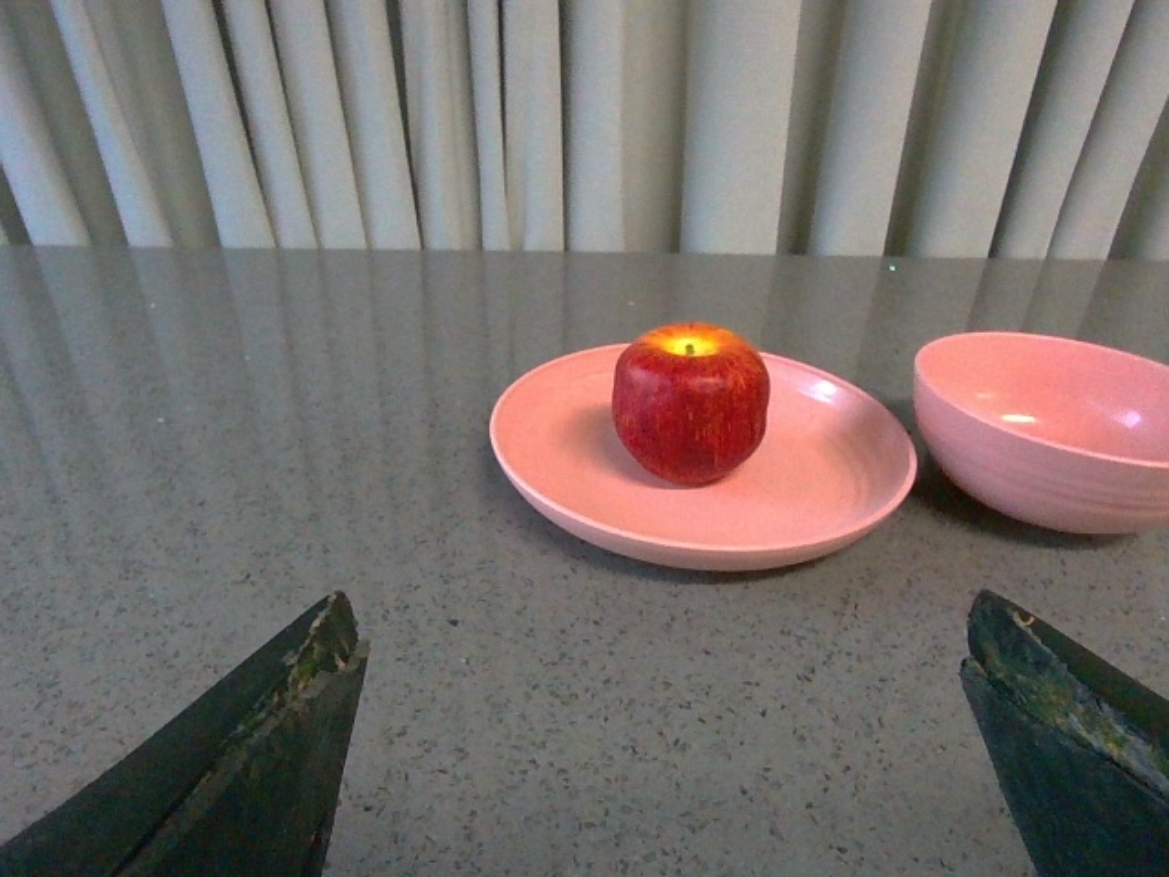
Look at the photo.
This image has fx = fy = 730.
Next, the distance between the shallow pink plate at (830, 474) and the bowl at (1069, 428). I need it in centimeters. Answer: In the real scene, the shallow pink plate at (830, 474) and the bowl at (1069, 428) are separated by 13.4 cm, point to point.
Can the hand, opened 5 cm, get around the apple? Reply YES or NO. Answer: NO
